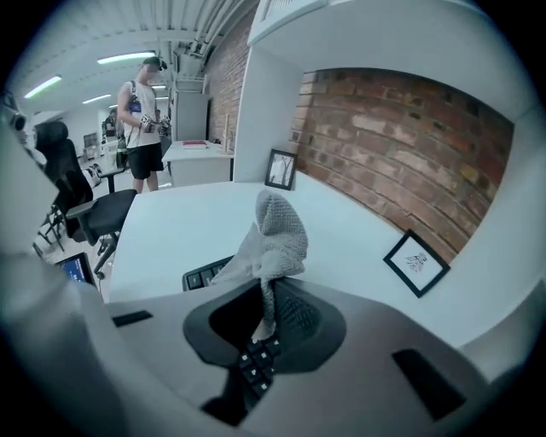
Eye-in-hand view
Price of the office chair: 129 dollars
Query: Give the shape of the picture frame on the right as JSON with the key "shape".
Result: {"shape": "rectangular"}
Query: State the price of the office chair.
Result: 129 dollars
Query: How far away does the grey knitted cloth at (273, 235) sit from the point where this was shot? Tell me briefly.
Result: Approximately 11.5 cm.
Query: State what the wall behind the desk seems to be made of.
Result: Brick
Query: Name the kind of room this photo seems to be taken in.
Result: An office or workshop
